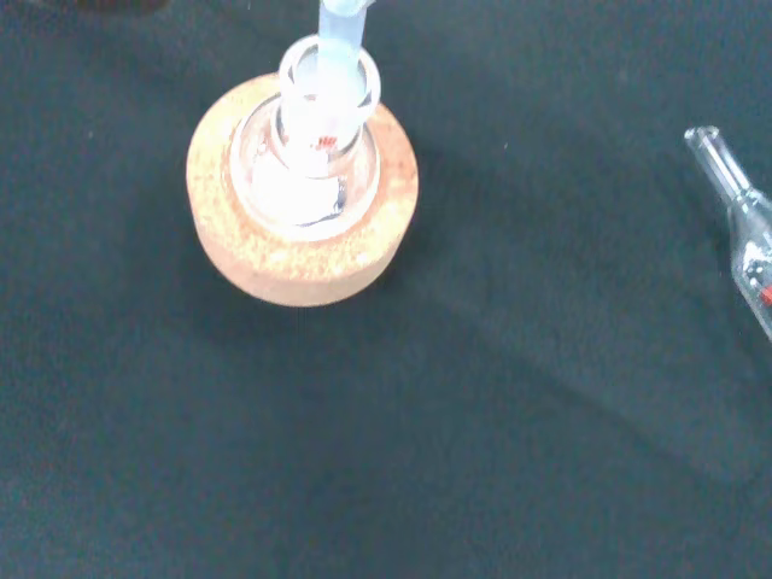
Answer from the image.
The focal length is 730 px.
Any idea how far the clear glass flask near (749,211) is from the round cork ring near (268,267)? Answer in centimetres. 19.2 cm
